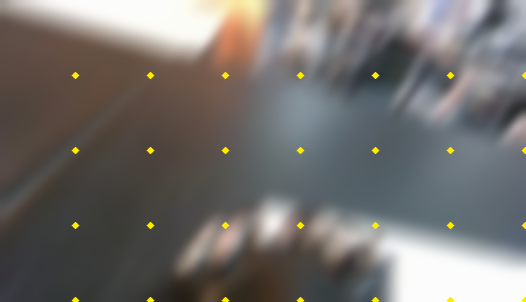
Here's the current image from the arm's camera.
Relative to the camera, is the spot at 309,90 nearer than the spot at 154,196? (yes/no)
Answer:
No
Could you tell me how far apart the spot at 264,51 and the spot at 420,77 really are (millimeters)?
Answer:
About 1984 mm apart.
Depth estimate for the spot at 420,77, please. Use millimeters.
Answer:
That's 2242 mm.
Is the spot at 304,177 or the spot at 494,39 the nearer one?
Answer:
Closer: the spot at 304,177
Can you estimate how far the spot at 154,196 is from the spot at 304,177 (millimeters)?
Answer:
About 154 mm.
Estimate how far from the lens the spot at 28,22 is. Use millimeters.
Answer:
450 mm or so.
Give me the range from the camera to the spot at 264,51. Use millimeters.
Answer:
Depth: 3580 mm.
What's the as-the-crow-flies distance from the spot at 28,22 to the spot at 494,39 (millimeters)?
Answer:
Roughly 3003 mm.
